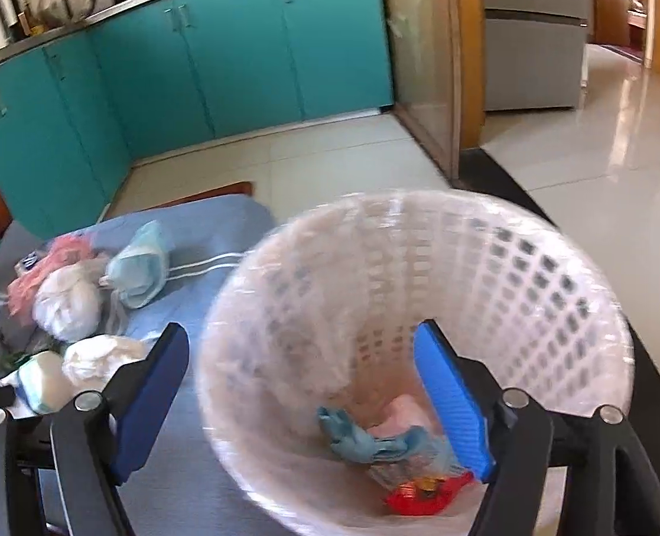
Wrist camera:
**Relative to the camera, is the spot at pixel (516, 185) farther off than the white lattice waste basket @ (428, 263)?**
Yes.

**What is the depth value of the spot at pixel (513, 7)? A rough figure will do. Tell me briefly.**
1105 millimeters, roughly.

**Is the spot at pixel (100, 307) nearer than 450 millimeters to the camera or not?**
Yes.

